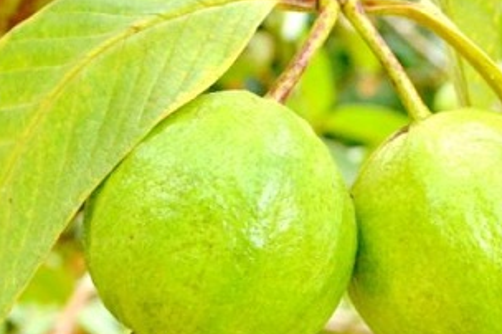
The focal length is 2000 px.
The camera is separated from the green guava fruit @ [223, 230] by 0.449 m.
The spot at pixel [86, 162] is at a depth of 0.465 m.
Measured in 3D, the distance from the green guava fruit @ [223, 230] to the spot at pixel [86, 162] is 0.039 m.
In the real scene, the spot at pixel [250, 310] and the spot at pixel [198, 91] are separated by 0.054 m, point to point.
